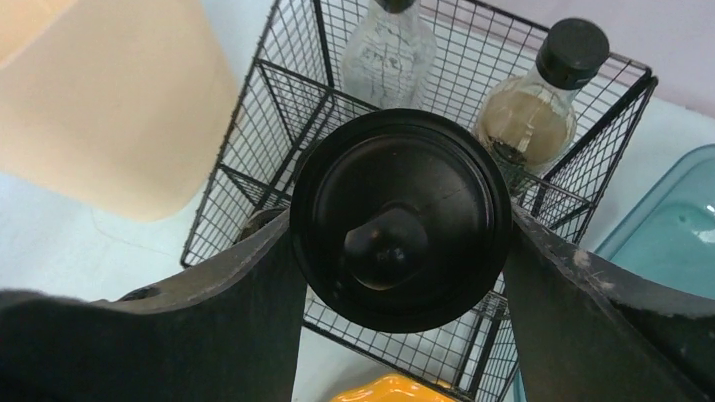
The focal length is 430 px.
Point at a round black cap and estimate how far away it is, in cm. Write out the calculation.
Location: (573, 54)
Endpoints: (550, 83), (593, 23)
Size in the image = √((593 − 550)² + (83 − 23)²) = 74 px
Actual size ≈ 3.6 cm
Distance = focal length × actual size ÷ size in the image = 430 × 3.6 ÷ 74 = 20.9 cm
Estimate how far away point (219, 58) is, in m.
0.392
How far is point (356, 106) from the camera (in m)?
0.309
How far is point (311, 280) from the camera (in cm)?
11.7
